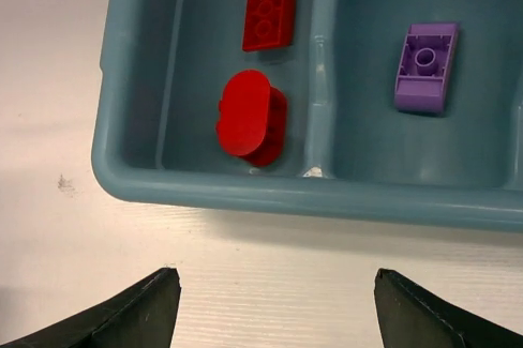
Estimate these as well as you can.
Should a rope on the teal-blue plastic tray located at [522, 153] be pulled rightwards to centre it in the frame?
No
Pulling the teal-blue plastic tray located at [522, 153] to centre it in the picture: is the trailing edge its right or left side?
Right
